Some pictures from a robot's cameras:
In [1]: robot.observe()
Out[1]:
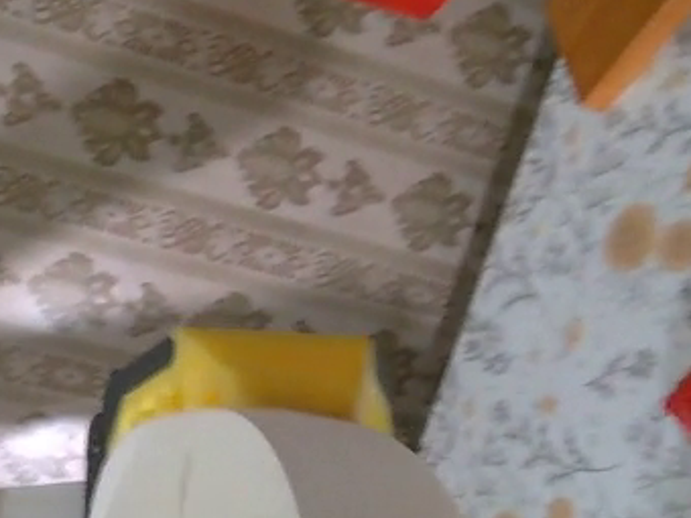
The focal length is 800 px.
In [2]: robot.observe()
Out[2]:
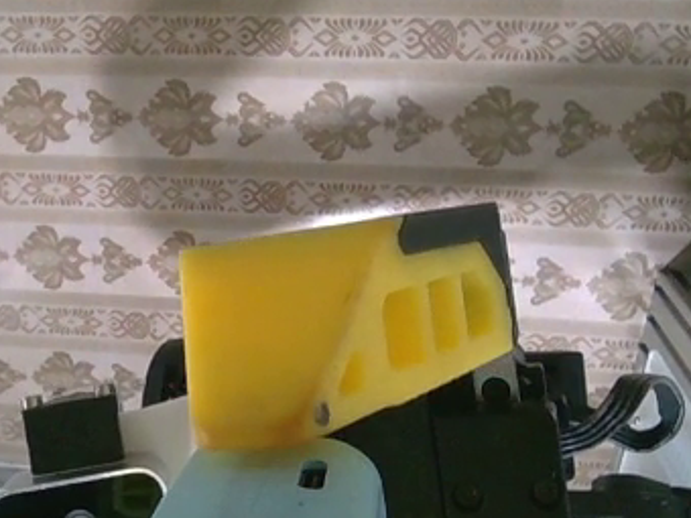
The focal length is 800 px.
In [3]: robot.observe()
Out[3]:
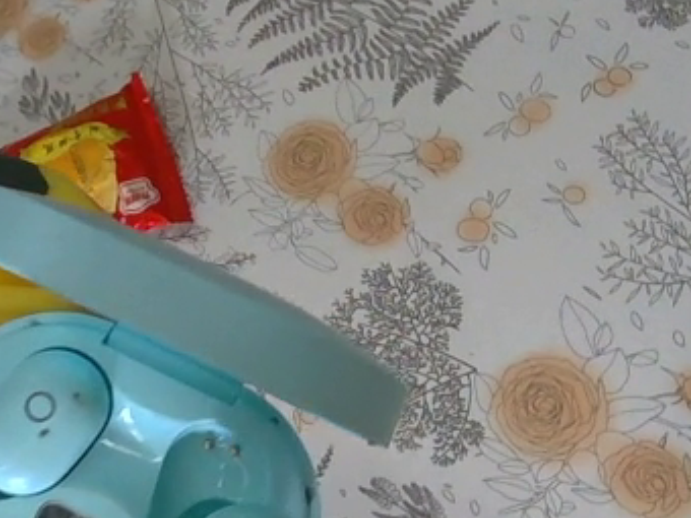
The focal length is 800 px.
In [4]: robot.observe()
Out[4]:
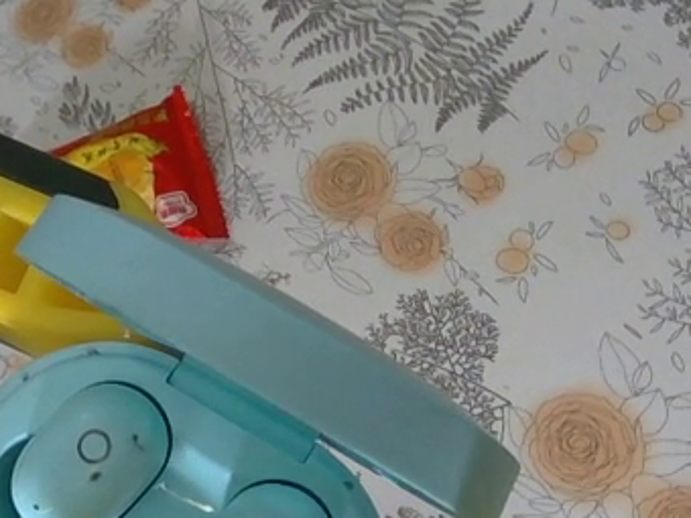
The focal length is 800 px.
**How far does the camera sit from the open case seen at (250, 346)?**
Around 70 millimeters.

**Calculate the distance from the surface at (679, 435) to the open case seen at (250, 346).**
Around 270 millimeters.

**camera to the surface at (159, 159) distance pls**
Around 365 millimeters.

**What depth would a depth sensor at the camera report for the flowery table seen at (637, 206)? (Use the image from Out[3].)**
Around 334 millimeters.

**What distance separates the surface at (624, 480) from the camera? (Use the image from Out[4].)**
Around 298 millimeters.

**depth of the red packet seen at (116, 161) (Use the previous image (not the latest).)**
Around 360 millimeters.

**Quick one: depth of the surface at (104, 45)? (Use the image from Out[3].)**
Around 411 millimeters.

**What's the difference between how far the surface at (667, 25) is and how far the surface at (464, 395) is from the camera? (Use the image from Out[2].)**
Around 447 millimeters.

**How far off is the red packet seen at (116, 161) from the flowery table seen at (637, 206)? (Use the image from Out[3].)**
Around 224 millimeters.

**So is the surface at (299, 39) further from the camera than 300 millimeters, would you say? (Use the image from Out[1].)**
Yes.

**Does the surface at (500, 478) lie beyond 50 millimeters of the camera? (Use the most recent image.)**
Yes.

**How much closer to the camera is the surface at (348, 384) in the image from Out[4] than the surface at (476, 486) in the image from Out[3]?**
231 millimeters.

